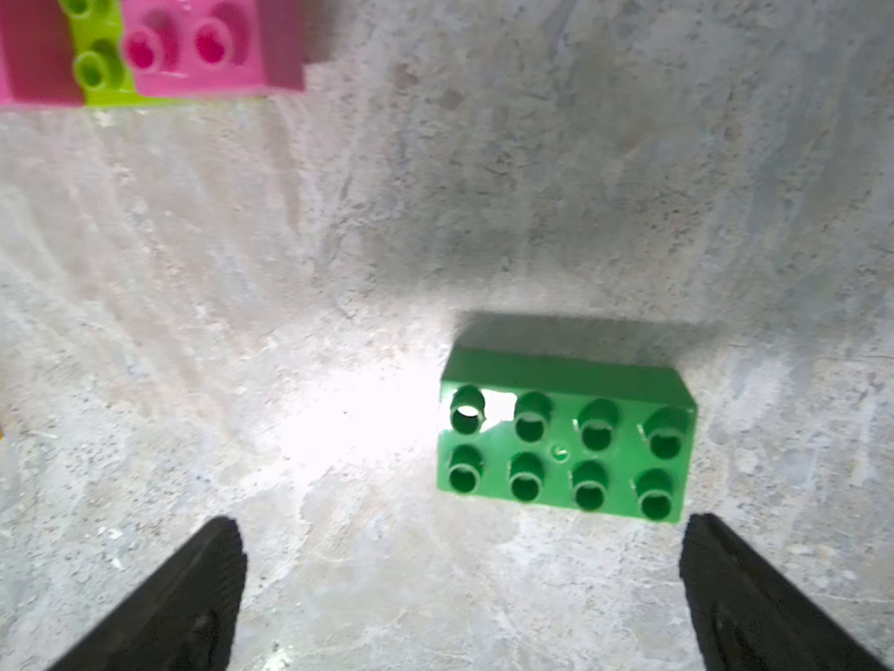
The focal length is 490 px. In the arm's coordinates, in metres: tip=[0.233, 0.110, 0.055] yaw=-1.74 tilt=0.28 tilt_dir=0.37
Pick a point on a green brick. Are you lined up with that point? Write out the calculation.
Green brick: pixel (574, 435)
Where the gripper would land: (475, 445)
Error right in the image ≈ 0.025 m
Error up in the image ≈ 0.004 m
Image right, in the arm's axes = (cos(yaw), sin(yaw)) = (cos(-1.74), sin(-1.74)) = (-0.168, -0.986)
Image up, in the arm's axes = (-sin(yaw), cos(yaw)) = (0.986, -0.168)
Move = error right × image right + error up × image up = 0.025 × (-0.168, -0.986) + 0.004 × (0.986, -0.168) = (0.000, -0.025) m
Goal = tip + move = (0.233, 0.110) + (0.000, -0.025) = (0.233, 0.085) m
Distance to move = √(0.000² + (-0.025)²) = 0.025 m
Lined up (within 0.02 m)? 0.025 ≥ 0.02, so no
